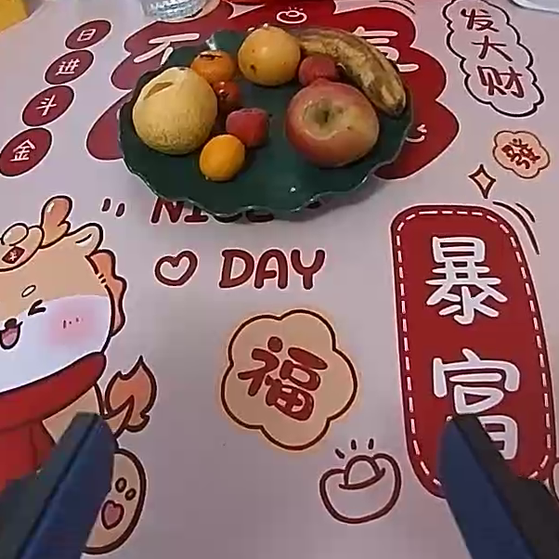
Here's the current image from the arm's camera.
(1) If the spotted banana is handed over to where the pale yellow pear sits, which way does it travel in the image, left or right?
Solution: left
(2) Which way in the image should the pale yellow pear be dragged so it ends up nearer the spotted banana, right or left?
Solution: right
